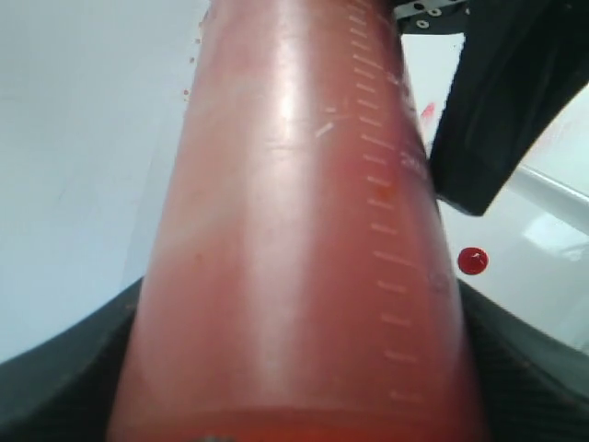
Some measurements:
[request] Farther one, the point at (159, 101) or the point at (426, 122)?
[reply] point at (159, 101)
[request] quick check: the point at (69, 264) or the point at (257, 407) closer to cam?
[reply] point at (257, 407)
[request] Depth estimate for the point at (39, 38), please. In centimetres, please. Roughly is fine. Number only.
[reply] 44
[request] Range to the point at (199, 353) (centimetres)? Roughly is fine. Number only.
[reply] 7
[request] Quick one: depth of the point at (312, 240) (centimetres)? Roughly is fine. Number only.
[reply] 8
